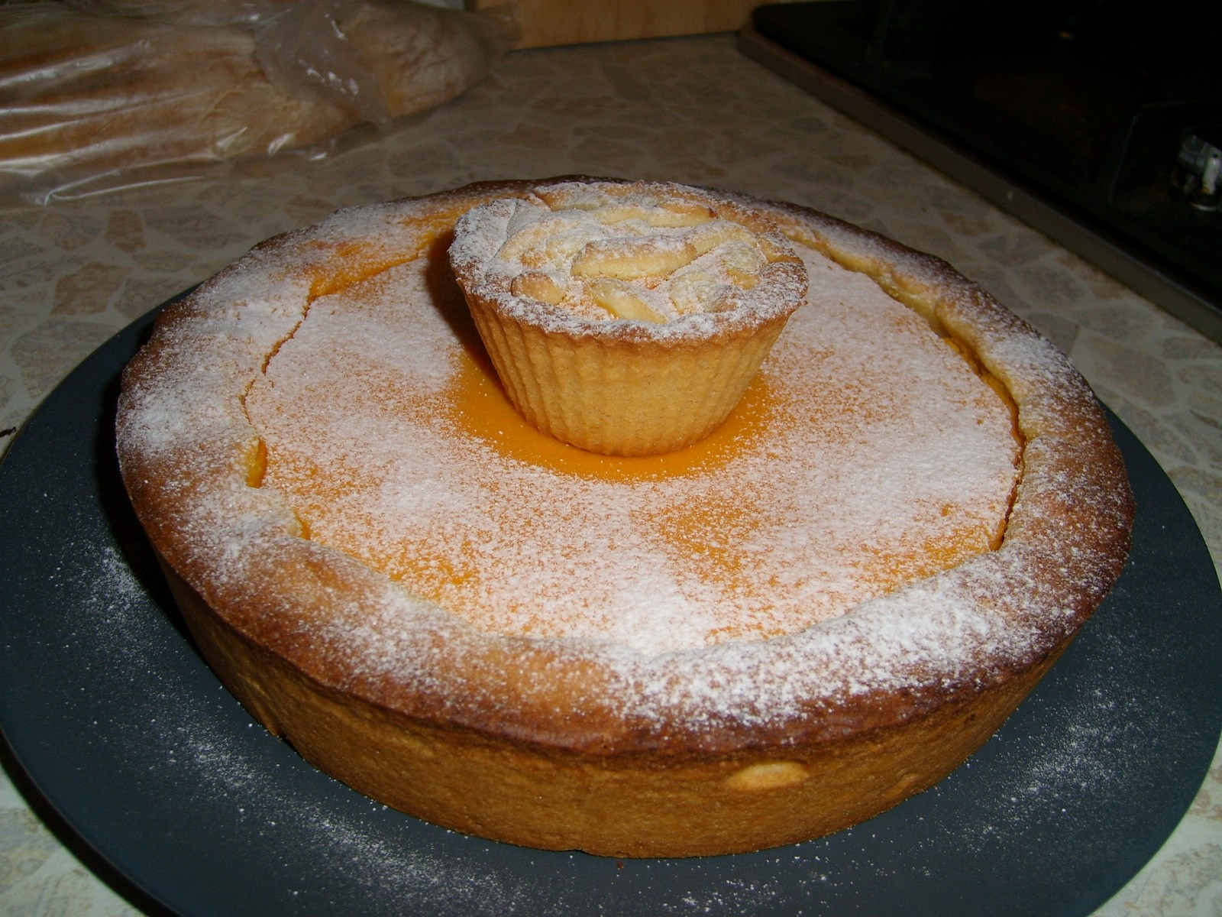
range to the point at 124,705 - 11.8 inches.
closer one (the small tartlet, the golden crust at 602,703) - The golden crust.
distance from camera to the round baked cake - 11.6 inches.
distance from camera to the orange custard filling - 12.0 inches.
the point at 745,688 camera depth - 10.6 inches.
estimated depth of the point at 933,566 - 12.0 inches.
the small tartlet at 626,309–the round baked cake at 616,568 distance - 2.5 inches.
